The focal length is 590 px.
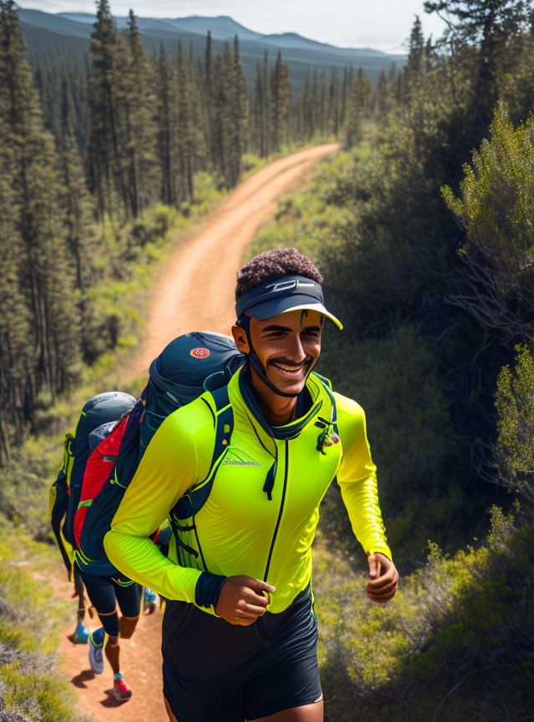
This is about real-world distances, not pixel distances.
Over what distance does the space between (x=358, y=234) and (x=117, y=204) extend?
1650 inches

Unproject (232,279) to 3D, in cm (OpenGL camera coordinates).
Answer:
(-122, 286, -2086)

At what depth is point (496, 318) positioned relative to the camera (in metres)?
7.75

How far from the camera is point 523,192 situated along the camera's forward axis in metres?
5.67

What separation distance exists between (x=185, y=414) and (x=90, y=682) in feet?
18.2

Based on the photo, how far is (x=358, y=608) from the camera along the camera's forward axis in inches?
274

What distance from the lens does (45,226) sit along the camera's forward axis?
2583 cm

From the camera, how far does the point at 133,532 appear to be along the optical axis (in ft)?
7.82

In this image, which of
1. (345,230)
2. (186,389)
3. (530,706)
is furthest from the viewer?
(345,230)

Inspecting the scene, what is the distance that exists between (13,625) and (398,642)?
4.24m

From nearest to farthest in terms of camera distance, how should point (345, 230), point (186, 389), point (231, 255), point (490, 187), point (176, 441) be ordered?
point (176, 441) < point (186, 389) < point (490, 187) < point (345, 230) < point (231, 255)

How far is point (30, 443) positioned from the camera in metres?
19.8

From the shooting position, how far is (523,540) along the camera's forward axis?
5.87 m

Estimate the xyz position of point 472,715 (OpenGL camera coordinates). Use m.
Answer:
(1.77, -3.06, -5.13)

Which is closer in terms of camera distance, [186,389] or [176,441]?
[176,441]

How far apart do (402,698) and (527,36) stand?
12682 millimetres

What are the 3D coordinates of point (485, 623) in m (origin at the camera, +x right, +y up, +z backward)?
(2.08, -2.49, -5.65)

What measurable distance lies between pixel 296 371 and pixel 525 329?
201 inches

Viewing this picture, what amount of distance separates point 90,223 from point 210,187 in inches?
652

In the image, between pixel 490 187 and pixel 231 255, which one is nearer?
pixel 490 187

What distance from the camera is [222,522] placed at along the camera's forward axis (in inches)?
94.8

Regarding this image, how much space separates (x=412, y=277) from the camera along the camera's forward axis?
38.2ft

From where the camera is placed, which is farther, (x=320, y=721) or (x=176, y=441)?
(x=320, y=721)
